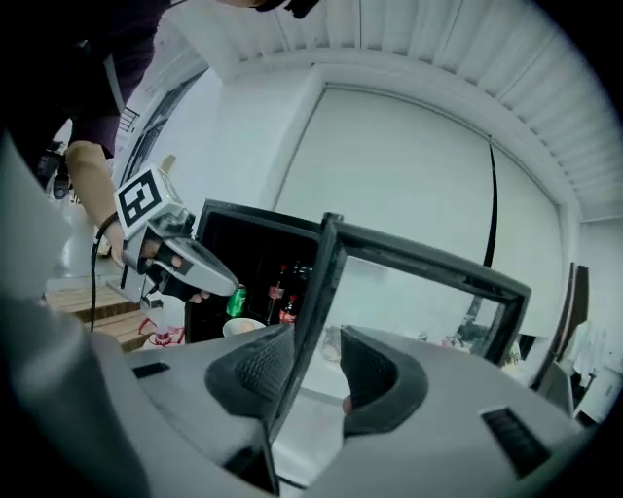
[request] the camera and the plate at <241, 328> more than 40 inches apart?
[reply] no
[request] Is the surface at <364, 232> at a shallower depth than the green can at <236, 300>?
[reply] yes
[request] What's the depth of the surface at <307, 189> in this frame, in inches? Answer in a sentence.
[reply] Along the camera's viewing axis, the surface at <307, 189> is 38.5 inches out.
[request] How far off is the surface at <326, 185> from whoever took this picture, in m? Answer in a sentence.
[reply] From the lens, the surface at <326, 185> is about 0.960 metres away.
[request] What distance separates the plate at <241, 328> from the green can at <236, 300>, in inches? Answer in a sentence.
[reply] Taking depth into account, the plate at <241, 328> and the green can at <236, 300> are 4.0 inches apart.
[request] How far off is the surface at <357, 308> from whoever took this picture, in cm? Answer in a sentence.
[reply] The camera is separated from the surface at <357, 308> by 95.6 centimetres.
